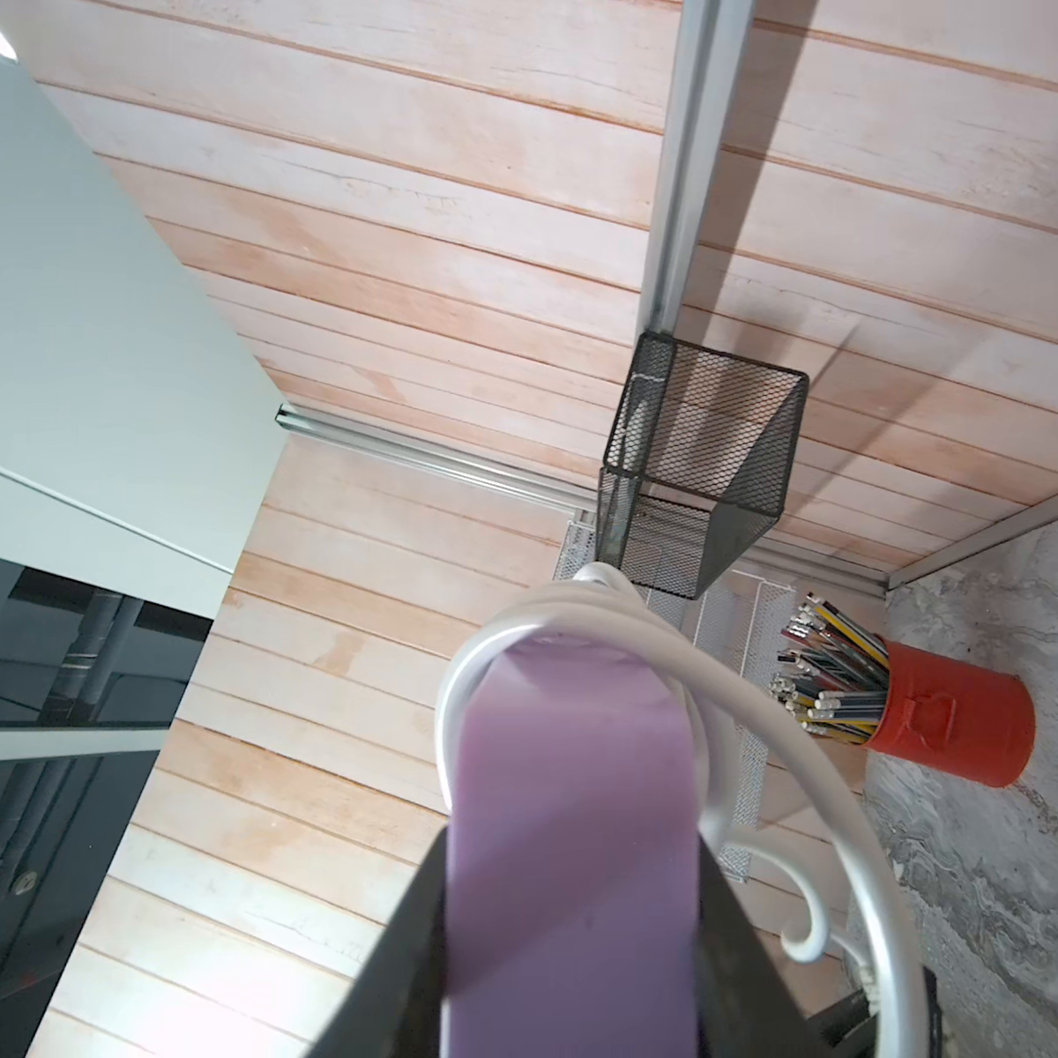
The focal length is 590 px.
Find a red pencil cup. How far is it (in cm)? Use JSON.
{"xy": [956, 725], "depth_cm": 47.5}
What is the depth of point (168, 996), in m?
0.754
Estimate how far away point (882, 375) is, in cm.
48.2
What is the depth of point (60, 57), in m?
0.456
